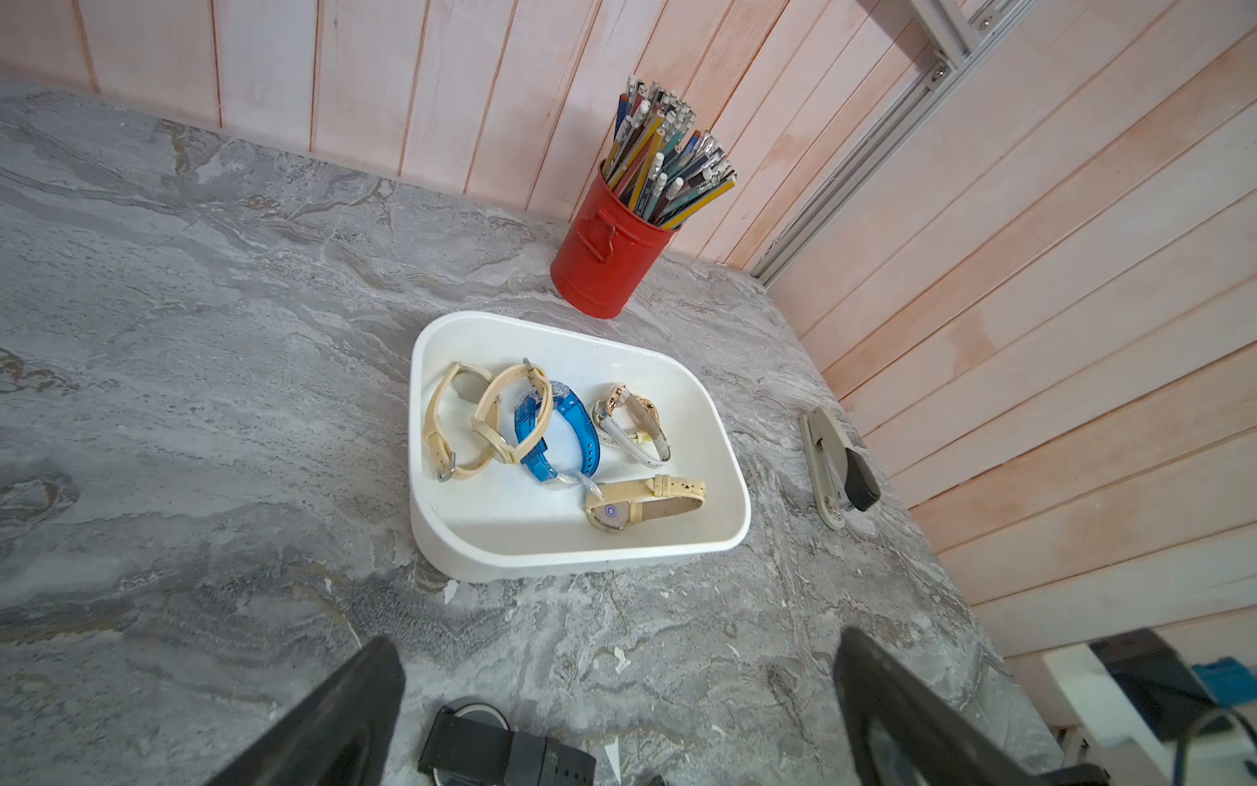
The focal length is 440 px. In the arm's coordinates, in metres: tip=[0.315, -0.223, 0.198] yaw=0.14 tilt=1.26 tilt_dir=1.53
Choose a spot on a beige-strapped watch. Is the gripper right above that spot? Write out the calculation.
Beige-strapped watch: pixel (434, 437)
Spot straight below the gripper: (437, 750)
Error right in the image ≈ -0.043 m
Error up in the image ≈ 0.145 m
Image right, in the arm's axes = (cos(yaw), sin(yaw)) = (cos(0.14), sin(0.14)) = (0.990, 0.140)
Image up, in the arm's axes = (-sin(yaw), cos(yaw)) = (-0.140, 0.990)
Move = error right × image right + error up × image up = -0.043 × (0.990, 0.140) + 0.145 × (-0.140, 0.990) = (-0.063, 0.138) m
Goal = tip + move = (0.315, -0.223) + (-0.063, 0.138) = (0.252, -0.085) m
Distance to move = √((-0.063)² + 0.138²) = 0.152 m
Lined up (within 0.02 m)? 0.152 ≥ 0.02, so no
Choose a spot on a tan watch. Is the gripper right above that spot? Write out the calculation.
Tan watch: pixel (652, 498)
Spot straight below the gripper: (437, 750)
Error right in the image ≈ 0.104 m
Error up in the image ≈ 0.135 m
Image right, in the arm's axes = (cos(yaw), sin(yaw)) = (cos(0.14), sin(0.14)) = (0.990, 0.140)
Image up, in the arm's axes = (-sin(yaw), cos(yaw)) = (-0.140, 0.990)
Move = error right × image right + error up × image up = 0.104 × (0.990, 0.140) + 0.135 × (-0.140, 0.990) = (0.084, 0.148) m
Goal = tip + move = (0.315, -0.223) + (0.084, 0.148) = (0.399, -0.075) m
Distance to move = √(0.084² + 0.148²) = 0.170 m
Lined up (within 0.02 m)? 0.170 ≥ 0.02, so no
